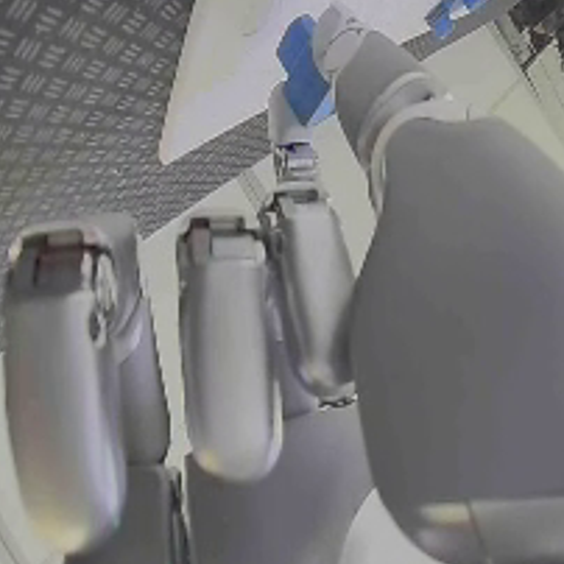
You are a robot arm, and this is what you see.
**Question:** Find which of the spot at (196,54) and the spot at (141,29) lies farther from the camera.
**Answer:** The spot at (196,54), it's more distant.

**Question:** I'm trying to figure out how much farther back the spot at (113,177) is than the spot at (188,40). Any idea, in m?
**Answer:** About 0.055 m.

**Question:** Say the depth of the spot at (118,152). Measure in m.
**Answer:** About 0.150 m.

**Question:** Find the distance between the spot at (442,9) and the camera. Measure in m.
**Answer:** I'd estimate 0.235 m.

